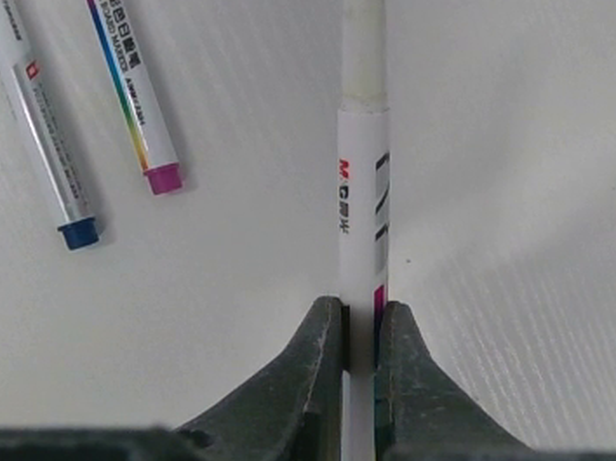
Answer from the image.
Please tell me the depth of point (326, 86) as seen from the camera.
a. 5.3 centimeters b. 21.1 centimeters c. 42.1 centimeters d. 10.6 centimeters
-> b
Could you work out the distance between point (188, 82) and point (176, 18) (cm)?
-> 1.9 centimeters
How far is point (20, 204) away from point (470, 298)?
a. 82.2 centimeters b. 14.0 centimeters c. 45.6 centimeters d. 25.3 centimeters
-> b
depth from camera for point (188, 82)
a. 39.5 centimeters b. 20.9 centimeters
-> b
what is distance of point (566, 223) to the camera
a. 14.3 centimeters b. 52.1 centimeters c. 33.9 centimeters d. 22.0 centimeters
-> d
